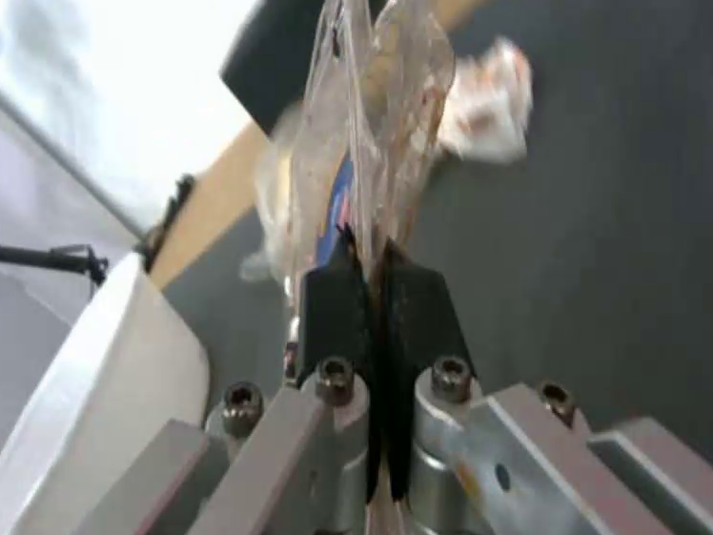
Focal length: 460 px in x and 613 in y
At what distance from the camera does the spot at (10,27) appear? 77.8 centimeters.
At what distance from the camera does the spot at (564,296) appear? 19.6 centimeters.
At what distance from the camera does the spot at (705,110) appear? 19.2 centimeters.
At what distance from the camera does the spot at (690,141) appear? 19.0 centimeters.
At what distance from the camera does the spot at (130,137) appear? 88.3 centimeters.
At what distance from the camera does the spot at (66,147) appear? 92.2 centimeters.
